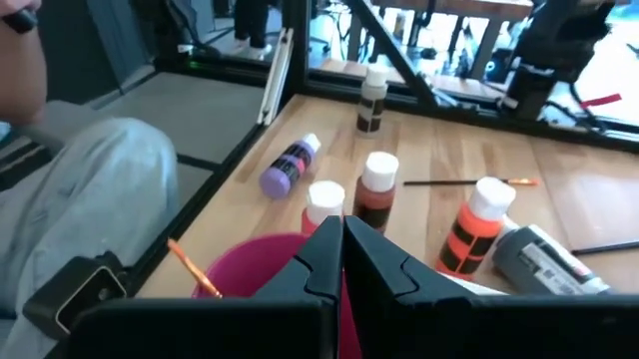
Going from the red cup at [262, 263] to the orange bottle at [471, 224], what are the camera-frame left/right, up/down and forward/back distances?
A. 14.7 centimetres right, then 0.6 centimetres up, then 8.9 centimetres forward
B. 14.7 centimetres left, then 0.6 centimetres up, then 8.9 centimetres forward
A
From the camera's view, to reach the purple bottle at [291, 166], which way must the orange bottle at [471, 224] travel horizontally?
A. right
B. left
B
Relative to the purple bottle at [291, 166], is the red cup farther from or closer to the camera?
A. farther
B. closer
B
Does the purple bottle at [291, 166] measure less than 8.1 centimetres in width?
A. No
B. Yes
B
Toward the purple bottle at [291, 166] in the image: is the red cup moved up or down?
A. up
B. down
A
